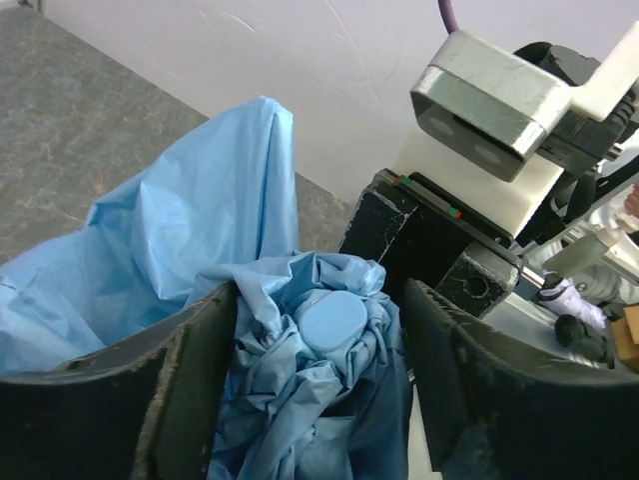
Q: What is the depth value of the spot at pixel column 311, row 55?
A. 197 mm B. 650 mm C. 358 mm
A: B
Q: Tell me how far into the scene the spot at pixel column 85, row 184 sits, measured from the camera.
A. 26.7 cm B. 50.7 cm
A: B
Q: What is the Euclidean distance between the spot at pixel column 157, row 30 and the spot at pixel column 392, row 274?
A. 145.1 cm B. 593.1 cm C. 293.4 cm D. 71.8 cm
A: D
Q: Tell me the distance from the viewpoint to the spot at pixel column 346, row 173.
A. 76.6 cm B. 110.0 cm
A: A
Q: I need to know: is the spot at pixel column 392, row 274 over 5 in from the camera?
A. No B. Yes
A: B
